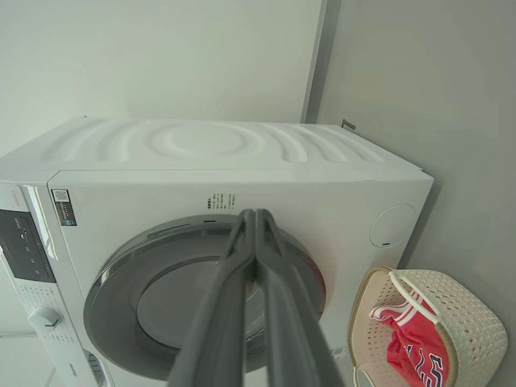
Prompt: In this picture, how far from the camera is the white dial at column 43, row 319 in inches?
Response: Approx. 19.4 inches

Prompt: Distance of the white dial at column 43, row 319 relative to the basket at column 471, row 331 in inches?
Response: Approx. 28.3 inches

Prompt: Is the width of the white dial at column 43, row 319 above 0.8 inches? Write 1 for yes and 0 for no.
Response: 1

Prompt: Can you tell how far the basket at column 471, row 331 is from the camera in inches?
Response: Approx. 14.7 inches

